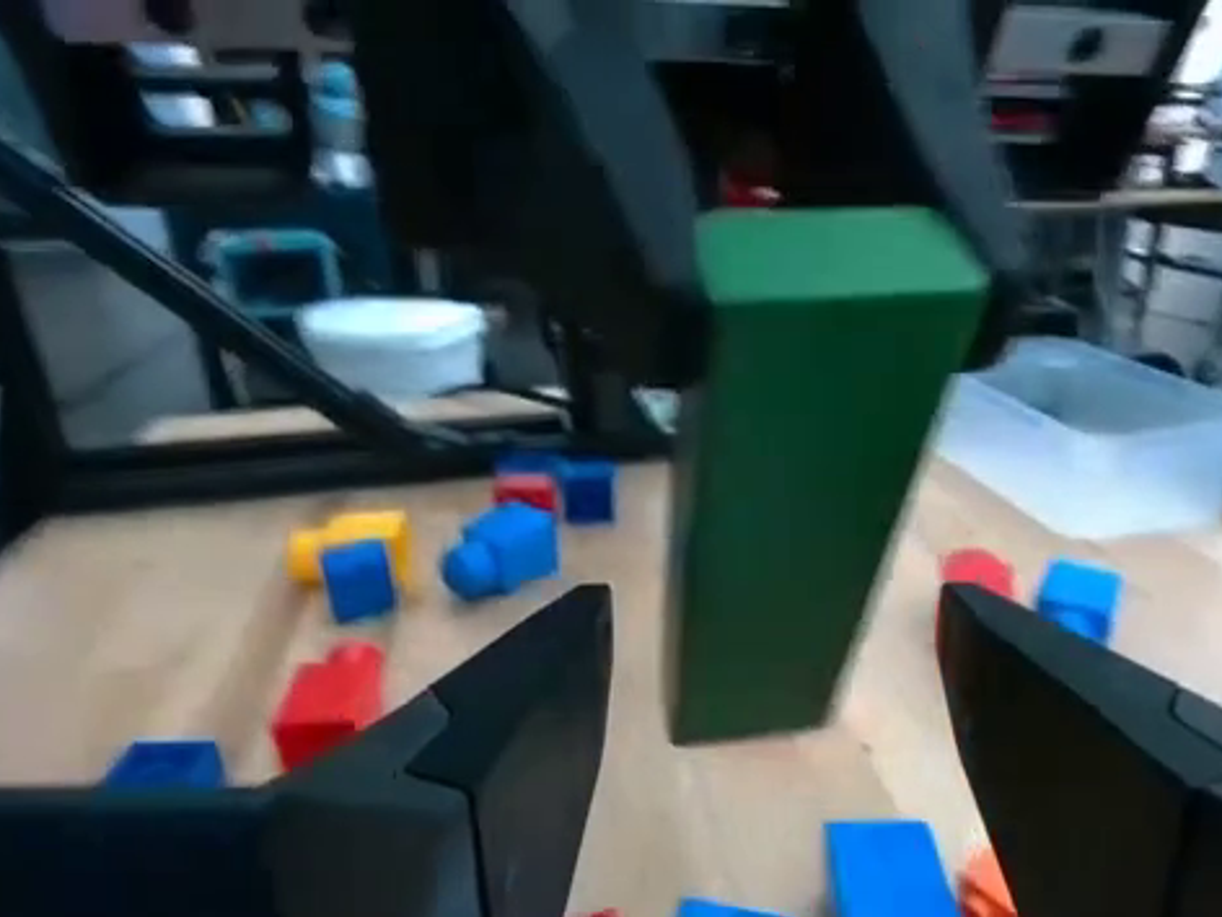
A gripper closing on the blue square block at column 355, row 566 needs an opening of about 2.9 cm.
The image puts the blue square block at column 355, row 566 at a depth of 40.4 cm.
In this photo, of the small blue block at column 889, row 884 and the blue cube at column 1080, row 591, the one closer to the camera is the small blue block.
